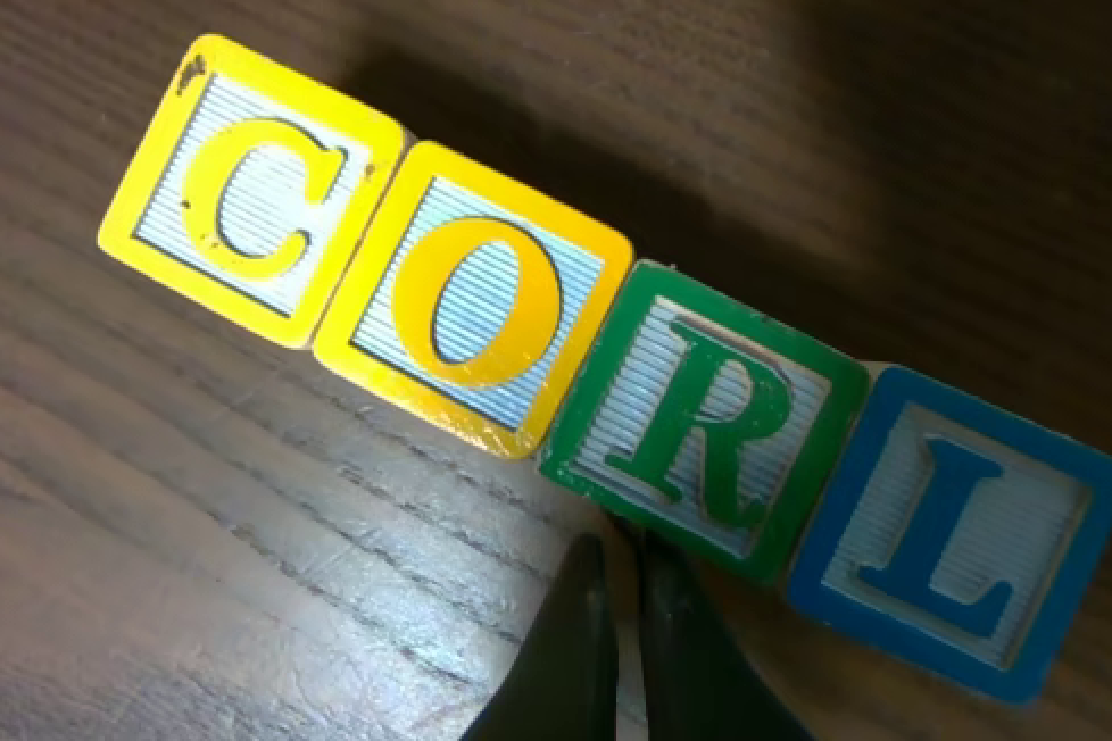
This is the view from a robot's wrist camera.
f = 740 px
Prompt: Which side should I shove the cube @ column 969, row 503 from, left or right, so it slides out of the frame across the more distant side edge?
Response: Right

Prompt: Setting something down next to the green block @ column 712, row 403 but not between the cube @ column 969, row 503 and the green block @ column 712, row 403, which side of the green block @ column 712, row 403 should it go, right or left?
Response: Left

